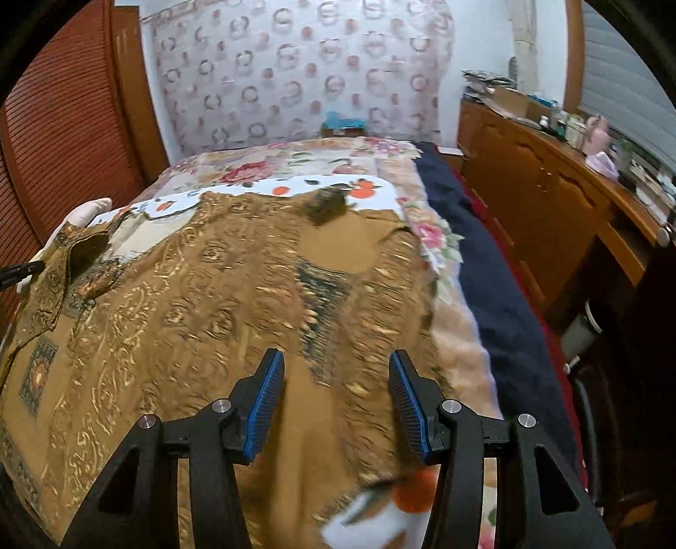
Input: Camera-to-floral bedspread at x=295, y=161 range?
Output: 1042 millimeters
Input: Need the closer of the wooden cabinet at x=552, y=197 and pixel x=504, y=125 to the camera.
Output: The wooden cabinet at x=552, y=197
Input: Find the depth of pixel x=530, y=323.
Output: 471 millimeters
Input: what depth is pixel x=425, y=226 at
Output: 670 millimeters
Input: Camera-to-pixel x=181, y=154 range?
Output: 1858 millimeters
